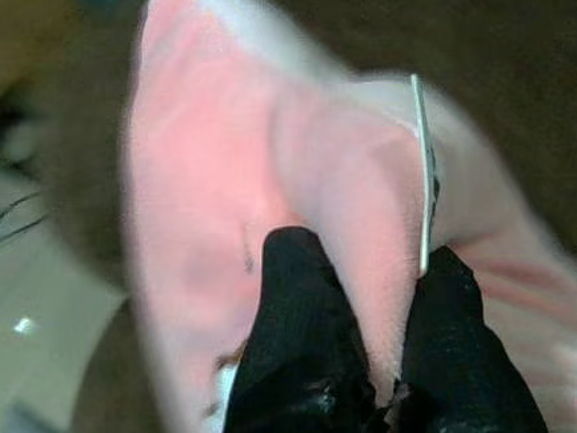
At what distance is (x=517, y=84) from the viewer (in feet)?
1.317

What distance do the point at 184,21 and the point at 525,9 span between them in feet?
0.963

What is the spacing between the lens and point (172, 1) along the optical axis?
203 millimetres

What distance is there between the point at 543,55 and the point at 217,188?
33.6 centimetres

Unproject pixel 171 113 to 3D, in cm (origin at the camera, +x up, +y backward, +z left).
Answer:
(3.3, -17.5, 3.7)

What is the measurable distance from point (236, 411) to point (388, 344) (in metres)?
0.019

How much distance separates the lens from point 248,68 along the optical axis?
0.526ft

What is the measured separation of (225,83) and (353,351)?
11.8 centimetres

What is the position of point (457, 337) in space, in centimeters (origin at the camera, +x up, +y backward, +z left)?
(-1.4, -6.2, -2.0)

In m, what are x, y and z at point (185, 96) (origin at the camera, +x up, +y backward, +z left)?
(0.038, -0.174, 0.033)

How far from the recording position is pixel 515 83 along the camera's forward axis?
0.403m

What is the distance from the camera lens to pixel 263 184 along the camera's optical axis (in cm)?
12.1

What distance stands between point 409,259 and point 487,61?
393 millimetres

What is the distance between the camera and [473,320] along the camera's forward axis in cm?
6.3

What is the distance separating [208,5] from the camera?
0.190 m

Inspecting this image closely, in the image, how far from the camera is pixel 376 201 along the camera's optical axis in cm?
7.1

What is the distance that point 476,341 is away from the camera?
61 millimetres

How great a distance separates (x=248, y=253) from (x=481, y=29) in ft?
1.184
